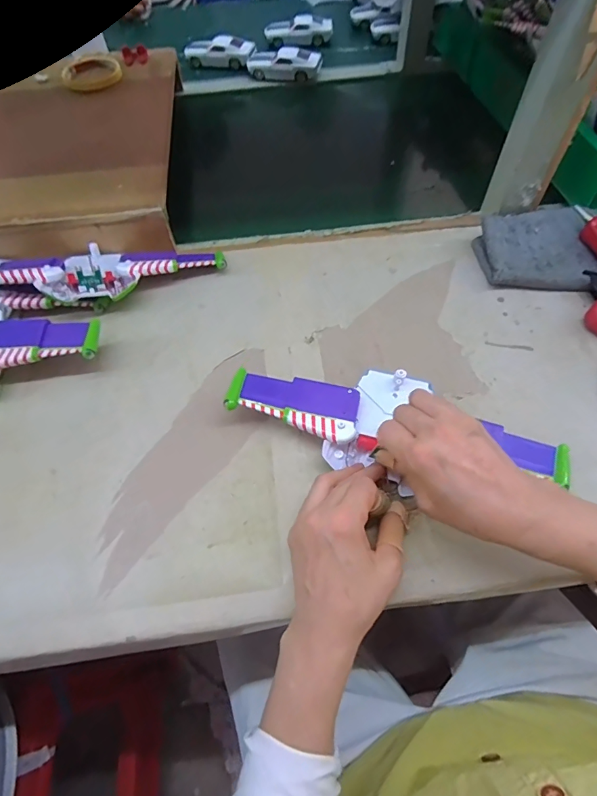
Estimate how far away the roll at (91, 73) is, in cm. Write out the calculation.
Opposite edges: (62, 79), (121, 67)
Actual size: about 9.5 cm
Size in the image = sqrt((121 - 62)^2 + (79 - 67)^2) = 60 px
Focal length: about 420 px
Depth = focal length * actual size / size in the image = 420 * 9.5 / 60 = 66.5 cm
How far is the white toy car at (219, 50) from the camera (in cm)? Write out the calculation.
Opposite edges: (184, 48), (254, 51)
Actual size: about 13.4 cm
Size in the image = sqrt((254 - 184)^2 + (51 - 48)^2) = 70 px
Depth = focal length * actual size / size in the image = 420 * 13.4 / 70 = 80.4 cm
